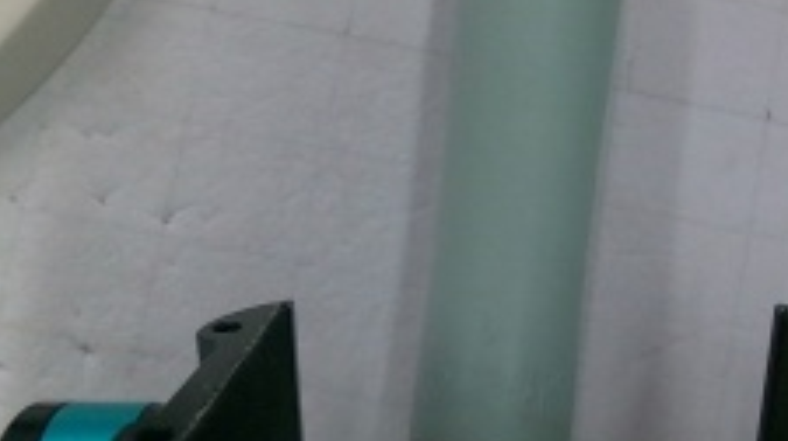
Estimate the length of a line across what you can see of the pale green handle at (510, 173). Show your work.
Real span ~ 2.1 cm
Opposite edges: (446, 167), (593, 182)
Apparent span = sqrt((593 - 446)**2 + (182 - 167)**2) = 148 px
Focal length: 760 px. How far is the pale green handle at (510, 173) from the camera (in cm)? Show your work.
Depth = focal length * real span / apparent span = 760 * 2.1 / 148 = 10.8 cm
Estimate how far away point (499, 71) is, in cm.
10.6
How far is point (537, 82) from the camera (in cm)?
10.5
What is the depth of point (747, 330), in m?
0.125
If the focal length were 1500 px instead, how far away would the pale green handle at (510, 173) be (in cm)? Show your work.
Depth = focal length * real span / apparent span = 1500 * 2.1 / 148 = 21.3 cm
